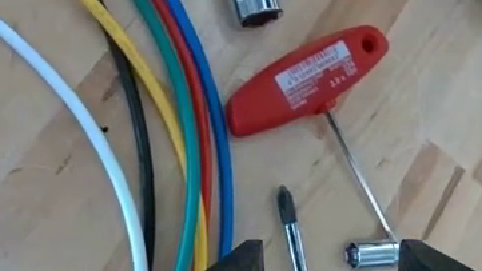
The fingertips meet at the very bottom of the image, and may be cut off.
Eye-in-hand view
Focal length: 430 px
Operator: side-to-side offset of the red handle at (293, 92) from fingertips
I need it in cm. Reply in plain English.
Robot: The horizontal offset in the image from the tool tip to the red handle at (293, 92) is 1.2 centimeters to the left.
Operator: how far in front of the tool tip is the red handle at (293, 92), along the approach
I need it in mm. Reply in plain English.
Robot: Measured along the approach axis, the fingertips are short of the red handle at (293, 92) by 72 millimeters.
